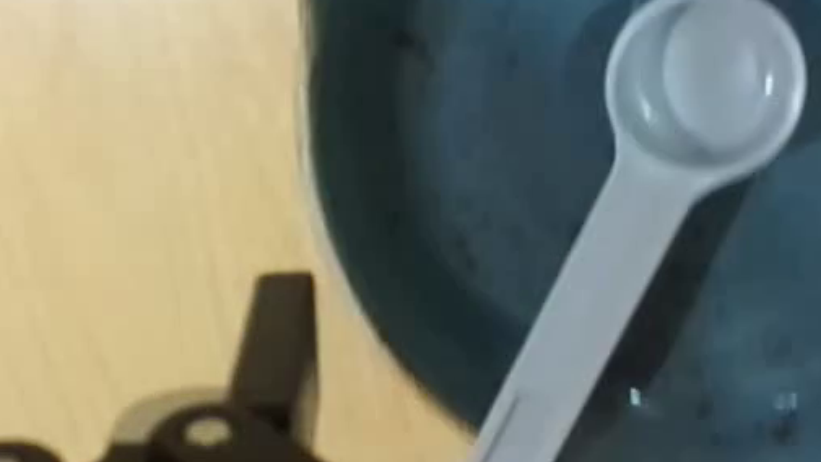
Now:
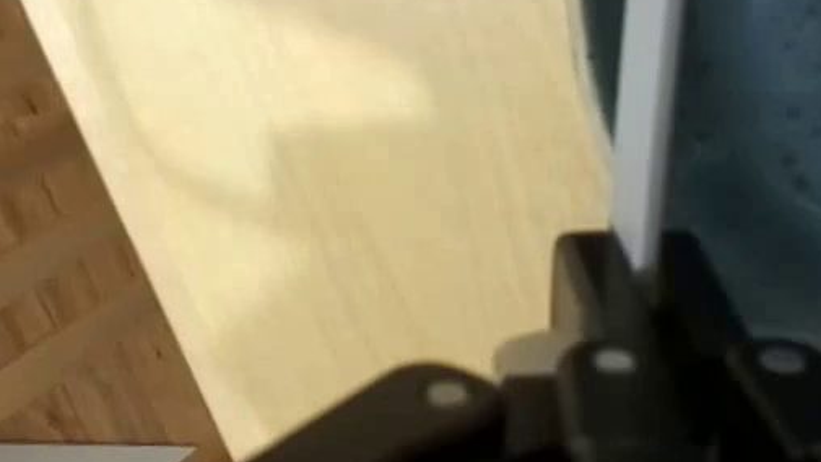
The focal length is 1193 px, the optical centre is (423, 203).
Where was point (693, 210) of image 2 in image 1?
[386, 279]
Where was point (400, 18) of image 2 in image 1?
[126, 96]
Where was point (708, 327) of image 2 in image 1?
on the gripper
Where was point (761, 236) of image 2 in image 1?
[438, 303]
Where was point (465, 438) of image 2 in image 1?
on the gripper
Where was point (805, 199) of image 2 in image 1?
[472, 273]
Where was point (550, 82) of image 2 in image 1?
[261, 163]
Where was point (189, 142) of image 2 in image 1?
out of view
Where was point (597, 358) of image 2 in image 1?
on the gripper
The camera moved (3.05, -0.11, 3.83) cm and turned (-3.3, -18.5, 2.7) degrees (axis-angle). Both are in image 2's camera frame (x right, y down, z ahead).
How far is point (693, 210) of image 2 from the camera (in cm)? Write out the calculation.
Match in image 1: (386, 279)
Lens distortion: small
With the camera's turn undone = (386, 279) rotated by (3.3, 18.5, -2.7) degrees = (783, 204)
Shift in x = 783 - 693 = 90 px
Pixels from centre = 783 - 423 = 360 px
Depth = (focal length * move right - pixels from centre * move ahead) / shift = (1193 * 3.05 - 360 * 3.83) / 90 = (3638.65 - 1378.8) / 90 = 2259.85 / 90 = 25.1 cm
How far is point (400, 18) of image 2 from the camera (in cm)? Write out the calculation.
Match in image 1: (126, 96)
Lens distortion: small
With the camera's turn undone = (126, 96) rotated by (3.3, 18.5, -2.7) degrees = (510, 34)
Shift in x = 510 - 400 = 110 px
Pixels from centre = 510 - 423 = 87 px
Depth = (focal length * move right - pixels from centre * move ahead) / shift = (1193 * 3.05 - 87 * 3.83) / 110 = (3638.65 - 333.21) / 110 = 3305.44 / 110 = 30.0 cm
